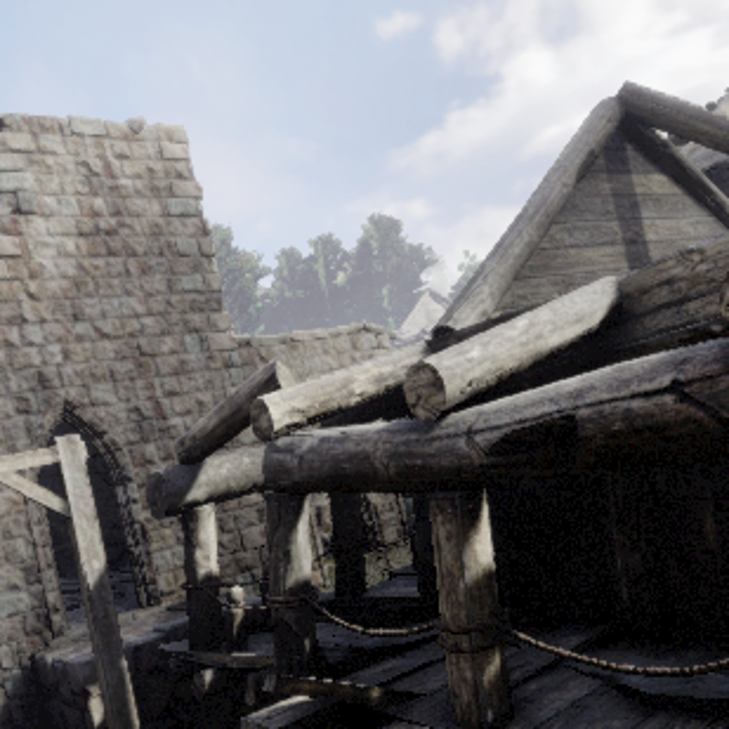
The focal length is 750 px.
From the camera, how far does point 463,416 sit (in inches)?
212

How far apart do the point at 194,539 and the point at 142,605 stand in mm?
5270

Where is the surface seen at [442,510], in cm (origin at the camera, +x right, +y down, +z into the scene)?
(51, 105, 546)

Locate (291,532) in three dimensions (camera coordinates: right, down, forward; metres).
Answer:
(-0.73, 1.62, 7.11)

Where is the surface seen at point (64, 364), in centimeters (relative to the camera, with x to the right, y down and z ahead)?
(-554, 0, 1321)

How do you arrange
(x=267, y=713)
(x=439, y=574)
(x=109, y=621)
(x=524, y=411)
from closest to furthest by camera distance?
(x=524, y=411)
(x=439, y=574)
(x=267, y=713)
(x=109, y=621)

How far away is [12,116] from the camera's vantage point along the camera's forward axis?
542 inches

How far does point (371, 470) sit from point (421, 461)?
0.57 meters

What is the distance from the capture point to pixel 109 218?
14642 millimetres

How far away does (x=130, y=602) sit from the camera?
14.2 metres

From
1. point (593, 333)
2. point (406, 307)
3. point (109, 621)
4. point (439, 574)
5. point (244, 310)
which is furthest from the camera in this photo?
point (406, 307)

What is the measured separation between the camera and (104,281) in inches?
559

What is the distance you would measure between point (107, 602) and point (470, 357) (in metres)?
5.02

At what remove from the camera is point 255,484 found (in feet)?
31.2

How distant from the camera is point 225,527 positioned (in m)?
14.7

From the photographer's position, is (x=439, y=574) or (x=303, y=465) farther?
(x=303, y=465)

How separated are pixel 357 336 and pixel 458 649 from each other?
15.0m

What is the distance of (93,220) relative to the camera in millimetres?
14371

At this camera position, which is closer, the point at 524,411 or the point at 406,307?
the point at 524,411

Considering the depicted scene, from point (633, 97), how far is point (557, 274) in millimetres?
3088

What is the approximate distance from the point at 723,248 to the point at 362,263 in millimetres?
67591

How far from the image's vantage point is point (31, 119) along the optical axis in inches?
552

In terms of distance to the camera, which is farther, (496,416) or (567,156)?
(567,156)
